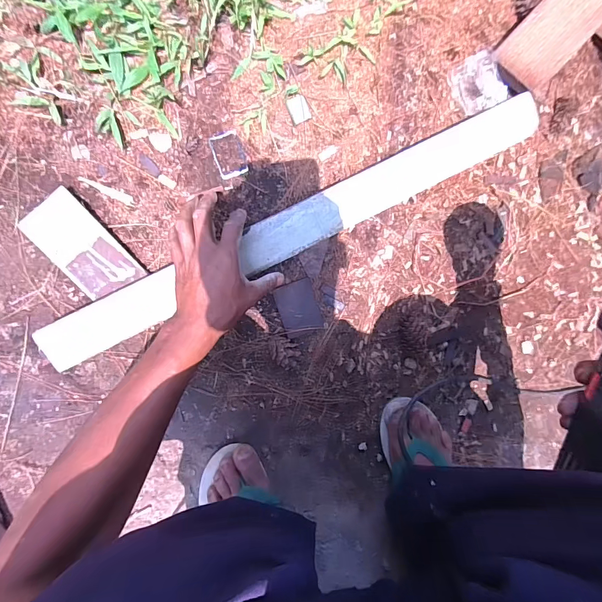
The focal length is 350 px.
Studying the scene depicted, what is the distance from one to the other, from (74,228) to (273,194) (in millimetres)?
269

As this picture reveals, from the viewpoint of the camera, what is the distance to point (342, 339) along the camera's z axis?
543mm

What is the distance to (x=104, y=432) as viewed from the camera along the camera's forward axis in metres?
0.318

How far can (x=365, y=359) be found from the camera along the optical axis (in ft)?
1.802

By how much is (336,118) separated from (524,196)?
32.4 centimetres

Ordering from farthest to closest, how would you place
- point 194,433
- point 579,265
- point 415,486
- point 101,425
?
1. point 579,265
2. point 194,433
3. point 415,486
4. point 101,425

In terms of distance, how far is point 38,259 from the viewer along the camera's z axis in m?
0.478

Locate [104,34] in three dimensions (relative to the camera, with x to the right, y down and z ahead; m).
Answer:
(-0.254, -0.345, 0.458)

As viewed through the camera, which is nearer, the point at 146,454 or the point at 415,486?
the point at 146,454

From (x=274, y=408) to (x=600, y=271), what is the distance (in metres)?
0.579

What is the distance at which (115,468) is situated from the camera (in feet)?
1.003

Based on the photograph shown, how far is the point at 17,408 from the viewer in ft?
1.543

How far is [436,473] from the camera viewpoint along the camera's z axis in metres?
0.404

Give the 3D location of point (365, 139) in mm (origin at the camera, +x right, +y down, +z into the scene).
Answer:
(96, -240, 526)

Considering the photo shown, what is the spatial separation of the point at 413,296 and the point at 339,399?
0.196m

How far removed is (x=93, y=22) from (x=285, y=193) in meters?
0.322

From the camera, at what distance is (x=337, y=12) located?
1.628ft

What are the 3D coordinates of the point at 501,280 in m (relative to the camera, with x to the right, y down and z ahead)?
(0.323, -0.033, 0.570)

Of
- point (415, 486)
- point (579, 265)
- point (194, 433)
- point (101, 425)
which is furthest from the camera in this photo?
point (579, 265)

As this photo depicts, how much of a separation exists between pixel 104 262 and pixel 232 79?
0.308 metres

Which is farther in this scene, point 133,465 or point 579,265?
point 579,265

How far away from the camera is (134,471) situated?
327 millimetres

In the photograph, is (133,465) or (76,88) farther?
(76,88)
